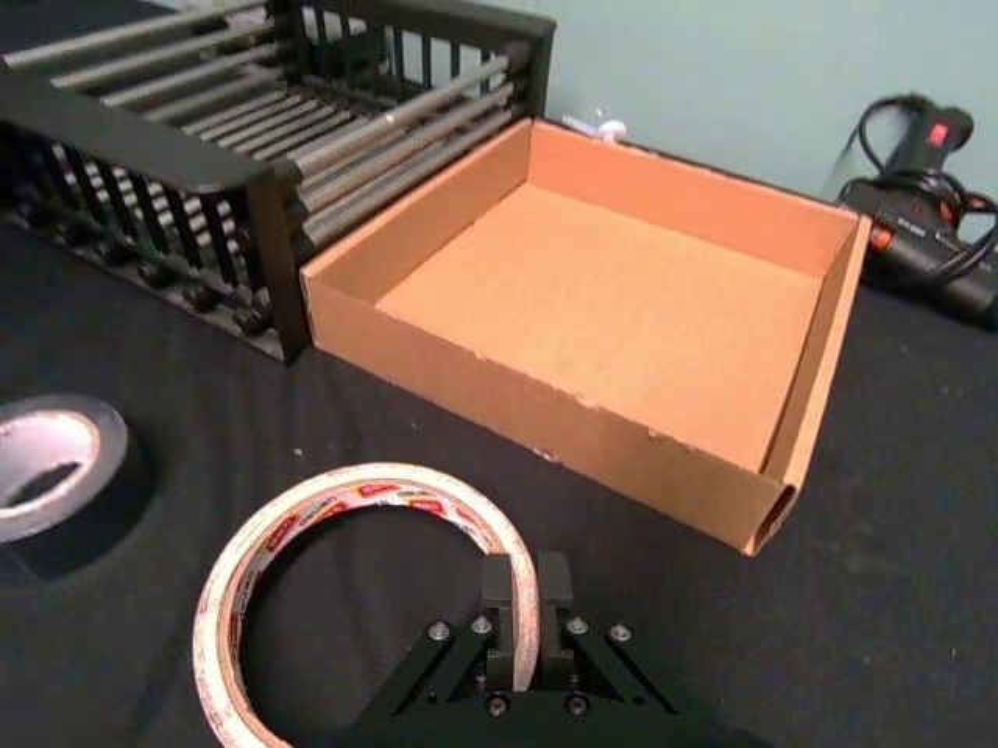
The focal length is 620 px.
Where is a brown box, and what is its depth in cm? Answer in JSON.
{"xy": [632, 310], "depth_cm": 30.6}
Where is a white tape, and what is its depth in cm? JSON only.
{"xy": [379, 483], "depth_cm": 20.1}
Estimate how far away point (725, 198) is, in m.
0.340
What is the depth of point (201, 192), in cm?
19.9
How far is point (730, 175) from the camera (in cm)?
42.8
